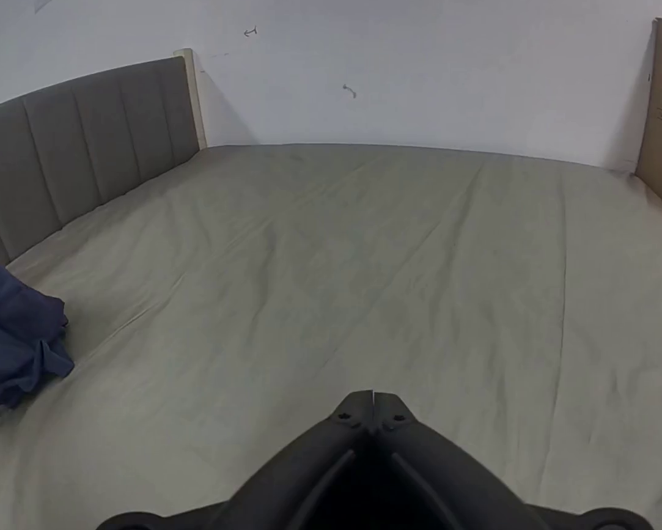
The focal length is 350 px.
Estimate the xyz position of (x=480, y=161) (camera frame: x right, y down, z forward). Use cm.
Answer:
(39.4, -27.5, 83.7)

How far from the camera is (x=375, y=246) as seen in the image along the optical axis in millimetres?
516

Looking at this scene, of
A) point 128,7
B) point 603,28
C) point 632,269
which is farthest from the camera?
point 128,7

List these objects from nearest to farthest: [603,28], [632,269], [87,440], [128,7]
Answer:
1. [87,440]
2. [632,269]
3. [603,28]
4. [128,7]

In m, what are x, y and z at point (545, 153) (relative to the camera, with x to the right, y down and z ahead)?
(0.637, -0.335, 0.870)

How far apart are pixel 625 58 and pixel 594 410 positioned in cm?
100.3

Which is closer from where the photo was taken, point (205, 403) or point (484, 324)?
point (205, 403)

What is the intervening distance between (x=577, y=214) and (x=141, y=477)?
765 mm

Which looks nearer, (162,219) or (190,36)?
(162,219)

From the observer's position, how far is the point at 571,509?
176 millimetres

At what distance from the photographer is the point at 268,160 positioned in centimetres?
97.6

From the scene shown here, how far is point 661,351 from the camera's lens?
0.267 m

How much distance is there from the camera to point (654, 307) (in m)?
0.324

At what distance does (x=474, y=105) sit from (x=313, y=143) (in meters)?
0.535

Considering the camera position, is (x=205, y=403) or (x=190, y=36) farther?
(x=190, y=36)

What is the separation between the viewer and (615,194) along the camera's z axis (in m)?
0.631

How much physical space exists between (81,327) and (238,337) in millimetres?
248

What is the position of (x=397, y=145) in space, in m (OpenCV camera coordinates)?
(0.205, -0.374, 1.033)

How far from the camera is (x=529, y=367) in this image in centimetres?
29.8

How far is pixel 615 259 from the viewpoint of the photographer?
421mm

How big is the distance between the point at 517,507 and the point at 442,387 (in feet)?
0.863

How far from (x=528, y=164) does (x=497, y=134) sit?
15.2 centimetres

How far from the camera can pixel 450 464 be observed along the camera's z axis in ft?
0.227
